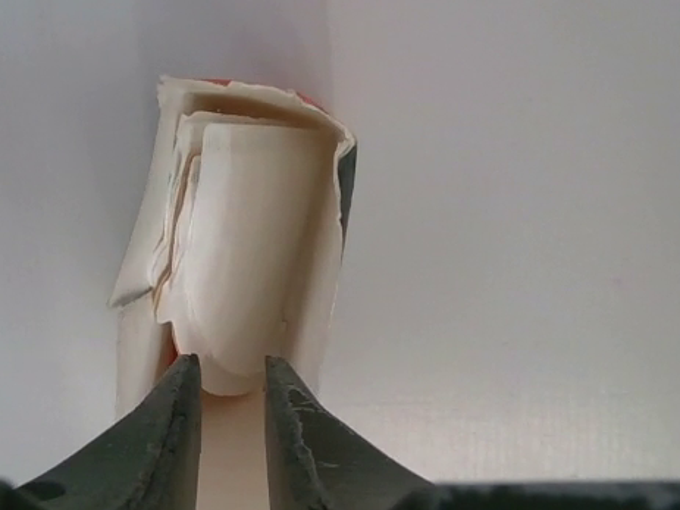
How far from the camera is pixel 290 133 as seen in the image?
0.594 feet

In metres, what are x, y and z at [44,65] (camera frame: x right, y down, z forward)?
(-0.139, -0.089, 0.283)

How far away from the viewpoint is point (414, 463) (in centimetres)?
32.8

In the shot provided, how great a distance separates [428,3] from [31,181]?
0.20 m

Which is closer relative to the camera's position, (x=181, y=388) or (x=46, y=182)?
(x=181, y=388)

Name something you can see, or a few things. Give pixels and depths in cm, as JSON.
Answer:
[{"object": "coffee filter", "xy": [244, 247], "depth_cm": 18.5}]

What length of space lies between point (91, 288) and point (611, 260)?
24.8cm

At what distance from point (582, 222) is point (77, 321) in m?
0.25

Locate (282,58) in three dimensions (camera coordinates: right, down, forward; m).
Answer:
(-0.027, -0.088, 0.288)

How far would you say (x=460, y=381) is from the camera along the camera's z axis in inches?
12.60

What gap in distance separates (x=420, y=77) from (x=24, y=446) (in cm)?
27.8

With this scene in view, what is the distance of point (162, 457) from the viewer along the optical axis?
0.273ft

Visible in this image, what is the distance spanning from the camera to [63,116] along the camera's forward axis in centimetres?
28.8

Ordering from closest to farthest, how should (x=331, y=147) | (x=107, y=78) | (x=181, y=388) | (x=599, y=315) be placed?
1. (x=181, y=388)
2. (x=331, y=147)
3. (x=107, y=78)
4. (x=599, y=315)

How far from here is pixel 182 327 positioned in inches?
7.26

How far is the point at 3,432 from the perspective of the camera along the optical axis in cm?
31.7

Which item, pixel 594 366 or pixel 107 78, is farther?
pixel 594 366

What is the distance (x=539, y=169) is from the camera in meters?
0.30
